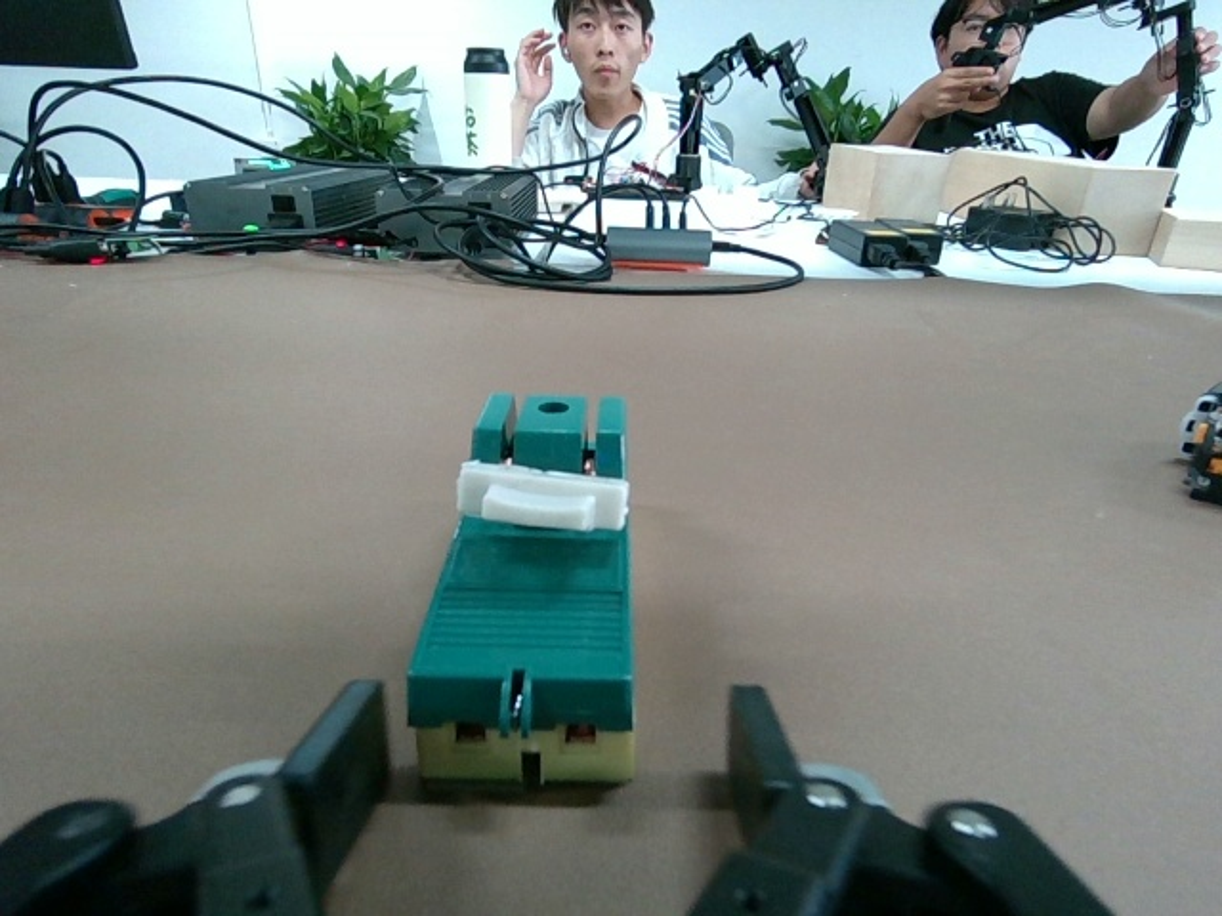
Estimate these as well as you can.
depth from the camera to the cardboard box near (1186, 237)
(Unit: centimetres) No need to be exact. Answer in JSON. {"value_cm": 80}
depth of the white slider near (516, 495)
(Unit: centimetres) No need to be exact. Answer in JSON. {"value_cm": 16}
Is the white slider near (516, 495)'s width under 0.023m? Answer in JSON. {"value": true}
